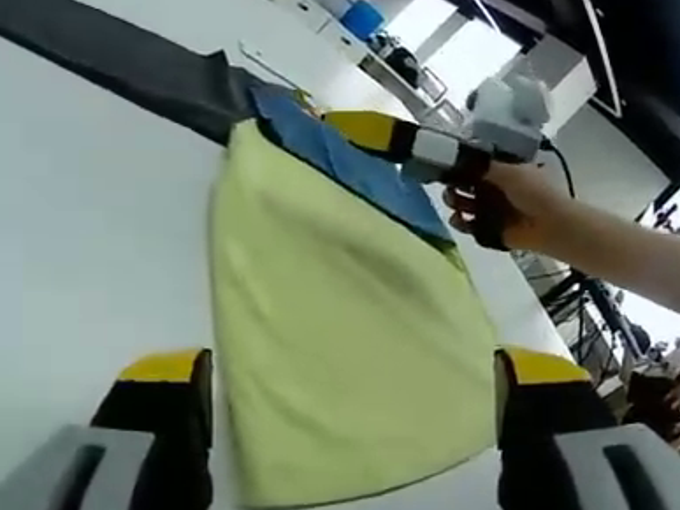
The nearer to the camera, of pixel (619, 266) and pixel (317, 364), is pixel (317, 364).
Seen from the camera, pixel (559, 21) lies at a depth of 313.2 centimetres.
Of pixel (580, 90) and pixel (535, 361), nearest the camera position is pixel (535, 361).
